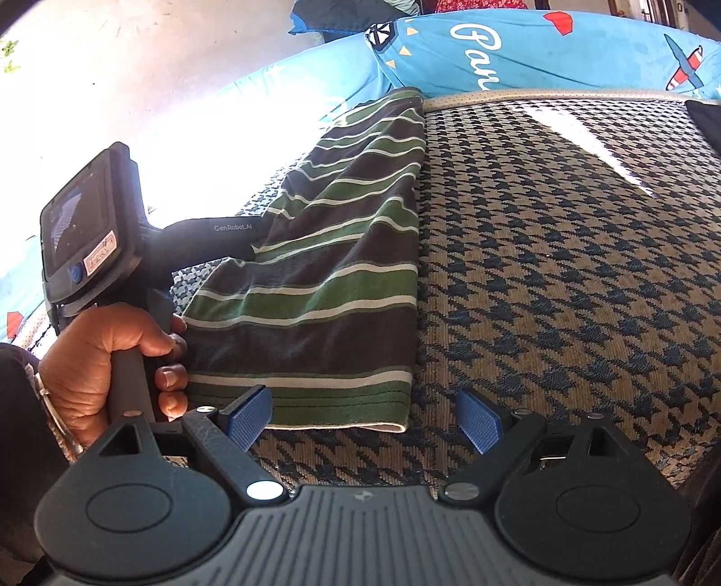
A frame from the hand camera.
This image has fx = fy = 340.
**How far is the surface at (209, 321) to the surface at (572, 410)?**
~0.254 m

**Estimate the camera's range to the navy-and-cream houndstooth woven bed cover at (563, 270).**
~0.182 m

**What distance is the striped knit garment at (333, 270) from the camera at?**
~0.231 m

